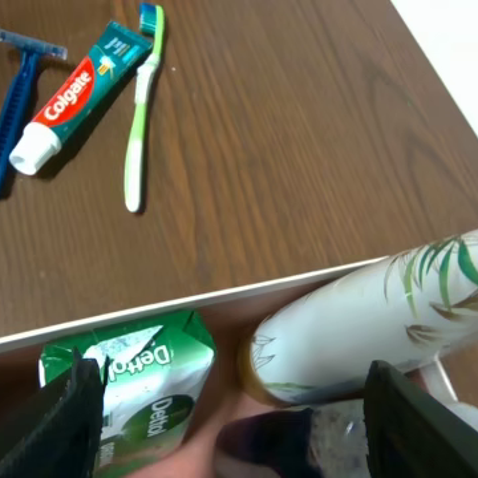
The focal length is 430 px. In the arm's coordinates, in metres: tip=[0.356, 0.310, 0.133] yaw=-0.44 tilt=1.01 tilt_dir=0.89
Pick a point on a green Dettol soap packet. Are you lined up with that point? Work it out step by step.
Green Dettol soap packet: at (156, 349)
Spot straight below the gripper: (159, 432)
Offset right in the image ≈ -0.009 m
Offset up in the image ≈ 0.022 m
Image right, in the arm's axes = (cos(yaw), sin(yaw)) = (cos(-0.44), sin(-0.44)) = (0.905, -0.426)
Image up, in the arm's axes = (-sin(yaw), cos(yaw)) = (0.426, 0.905)
Move = offset right × image right + offset up × image up = -0.009 × (0.905, -0.426) + 0.022 × (0.426, 0.905) = (0.001, 0.024) m
Target = tip + move = (0.356, 0.310) + (0.001, 0.024) = (0.357, 0.334) m
Length of the move = √(0.001² + 0.024²) = 0.024 m
Lined up (within 0.02 m)? 0.024 ≥ 0.02, so no
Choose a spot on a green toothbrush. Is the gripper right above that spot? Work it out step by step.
Green toothbrush: at (133, 205)
Spot straight below the gripper: (159, 432)
Offset right in the image ≈ -0.017 m
Offset up in the image ≈ 0.128 m
Image right, in the arm's axes = (cos(yaw), sin(yaw)) = (cos(-0.44), sin(-0.44)) = (0.905, -0.426)
Image up, in the arm's axes = (-sin(yaw), cos(yaw)) = (0.426, 0.905)
Move = offset right × image right + offset up × image up = -0.017 × (0.905, -0.426) + 0.128 × (0.426, 0.905) = (0.039, 0.123) m
Target = tip + move = (0.356, 0.310) + (0.039, 0.123) = (0.395, 0.433) m
Length of the move = √(0.039² + 0.123²) = 0.129 m
Lined up (within 0.02 m)? 0.129 ≥ 0.02, so no
